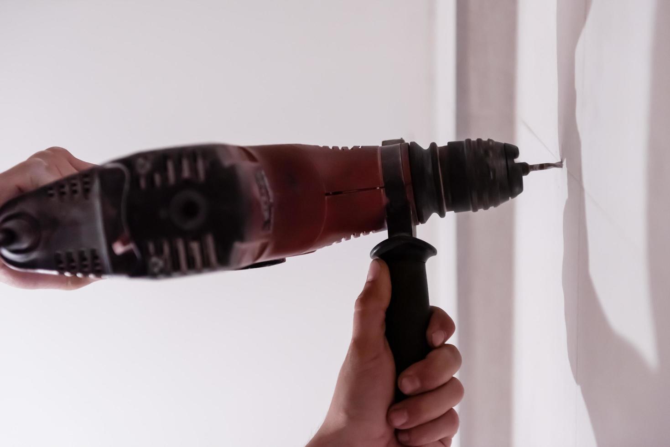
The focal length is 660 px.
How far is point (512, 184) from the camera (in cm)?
45.8
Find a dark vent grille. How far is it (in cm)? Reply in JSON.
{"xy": [180, 256], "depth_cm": 37.7}
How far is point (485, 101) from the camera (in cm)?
63.1
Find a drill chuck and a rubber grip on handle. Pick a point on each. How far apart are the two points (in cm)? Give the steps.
Drill chuck: at (464, 176), depth ≈ 45.0 cm
Rubber grip on handle: at (406, 300), depth ≈ 47.2 cm
Difference across the image ≈ 9.4 cm
Depth difference = 47.2 − 45.0 = 2.2 cm
Straight-line distance = √(difference across the image² + depth difference²) = √(9.4² + 2.2²) = 9.7 cm
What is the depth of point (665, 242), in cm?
37.8
